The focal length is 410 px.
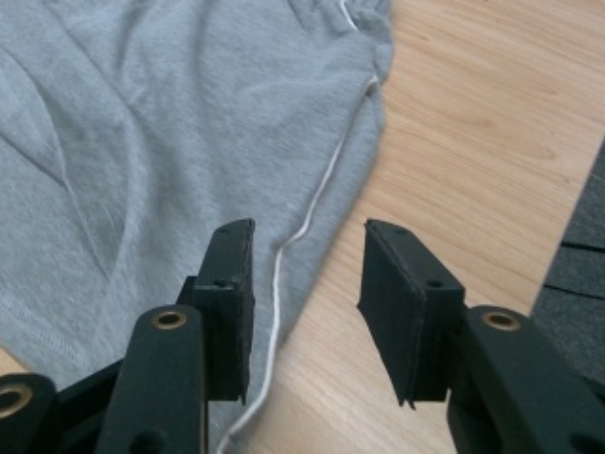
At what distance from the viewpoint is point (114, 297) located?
179 mm

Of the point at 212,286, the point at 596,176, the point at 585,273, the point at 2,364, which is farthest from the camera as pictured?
the point at 596,176

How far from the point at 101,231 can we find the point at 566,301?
1.026 m

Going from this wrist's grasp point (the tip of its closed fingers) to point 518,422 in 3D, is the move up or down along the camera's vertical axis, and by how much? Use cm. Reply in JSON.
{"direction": "down", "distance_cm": 1.7}

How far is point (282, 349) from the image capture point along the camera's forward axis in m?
0.183

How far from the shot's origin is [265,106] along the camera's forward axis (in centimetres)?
24.0

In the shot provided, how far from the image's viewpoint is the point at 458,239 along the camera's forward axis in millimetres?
225

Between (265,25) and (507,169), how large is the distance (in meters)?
0.186

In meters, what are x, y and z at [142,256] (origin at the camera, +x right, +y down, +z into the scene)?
(-0.075, 0.014, 0.189)

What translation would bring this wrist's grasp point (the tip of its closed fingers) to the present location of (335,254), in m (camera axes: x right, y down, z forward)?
(0.016, 0.008, 0.099)

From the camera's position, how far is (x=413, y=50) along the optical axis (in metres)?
0.315

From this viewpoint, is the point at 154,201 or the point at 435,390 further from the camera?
the point at 154,201

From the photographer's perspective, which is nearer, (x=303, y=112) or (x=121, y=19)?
(x=303, y=112)

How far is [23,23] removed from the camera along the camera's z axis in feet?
0.942

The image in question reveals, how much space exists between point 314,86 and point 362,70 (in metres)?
0.035

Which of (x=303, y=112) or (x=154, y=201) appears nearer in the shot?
(x=154, y=201)

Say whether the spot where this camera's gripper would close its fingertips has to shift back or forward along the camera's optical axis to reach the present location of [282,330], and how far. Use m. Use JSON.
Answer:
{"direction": "forward", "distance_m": 0.069}

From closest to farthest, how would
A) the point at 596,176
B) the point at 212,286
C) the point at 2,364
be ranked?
the point at 212,286, the point at 2,364, the point at 596,176

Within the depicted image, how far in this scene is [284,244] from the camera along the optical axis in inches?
7.96

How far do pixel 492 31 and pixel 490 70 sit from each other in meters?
0.054

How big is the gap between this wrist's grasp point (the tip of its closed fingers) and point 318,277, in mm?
93

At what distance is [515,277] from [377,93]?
5.38 inches

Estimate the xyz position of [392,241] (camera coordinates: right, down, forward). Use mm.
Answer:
(20, 3, 92)

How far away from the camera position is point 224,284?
7.5cm

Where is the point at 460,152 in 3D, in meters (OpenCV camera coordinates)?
(0.097, -0.046, 0.260)

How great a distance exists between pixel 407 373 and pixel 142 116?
223 mm

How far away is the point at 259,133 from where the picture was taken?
0.230 metres
